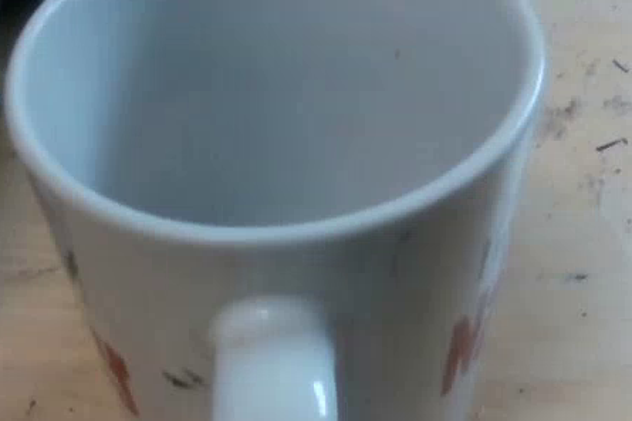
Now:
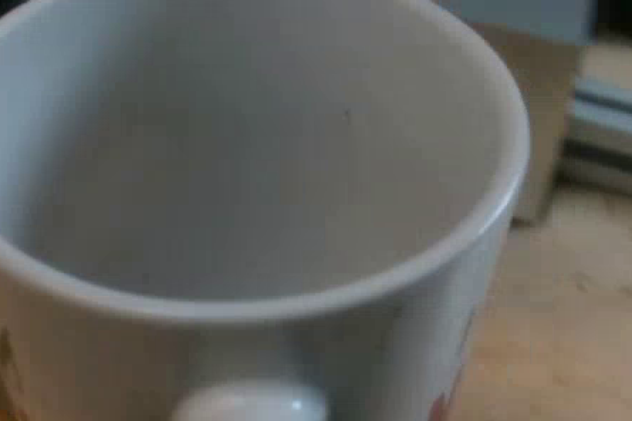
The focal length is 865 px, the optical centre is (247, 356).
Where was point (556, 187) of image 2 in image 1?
out of view
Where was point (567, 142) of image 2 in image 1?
out of view
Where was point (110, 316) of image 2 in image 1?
moved
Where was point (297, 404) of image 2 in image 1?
moved
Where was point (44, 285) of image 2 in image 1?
moved
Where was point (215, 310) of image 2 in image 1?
moved
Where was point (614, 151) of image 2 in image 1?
out of view
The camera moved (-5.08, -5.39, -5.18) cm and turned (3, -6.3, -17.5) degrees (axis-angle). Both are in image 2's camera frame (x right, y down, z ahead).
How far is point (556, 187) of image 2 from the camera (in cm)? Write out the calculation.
In image 1: out of view, so can't triangulate
Depth ≈ 38.5 cm
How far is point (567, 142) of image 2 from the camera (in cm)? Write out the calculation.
In image 1: out of view, so can't triangulate
Depth ≈ 36.9 cm
